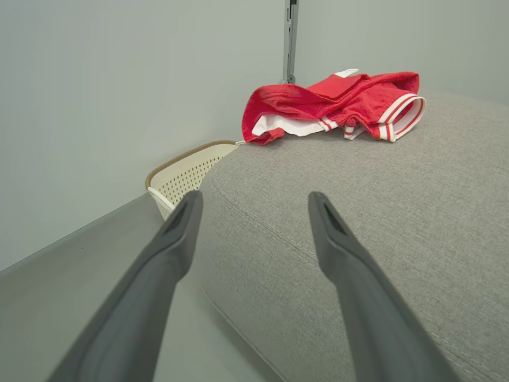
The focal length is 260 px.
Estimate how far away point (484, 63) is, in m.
0.632
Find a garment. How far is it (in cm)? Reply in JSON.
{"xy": [358, 103], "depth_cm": 34.1}
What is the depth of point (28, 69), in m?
0.439
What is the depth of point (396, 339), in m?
0.055
